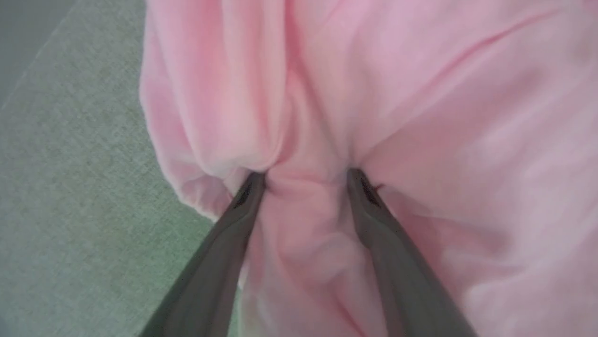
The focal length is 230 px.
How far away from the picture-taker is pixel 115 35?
9.0 centimetres

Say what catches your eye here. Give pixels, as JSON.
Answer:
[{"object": "cloth", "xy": [214, 111]}, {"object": "garment", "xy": [421, 93]}]

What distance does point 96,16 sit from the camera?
3.54 inches

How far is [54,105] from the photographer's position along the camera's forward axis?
0.303ft

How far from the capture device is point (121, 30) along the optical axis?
8.9 centimetres
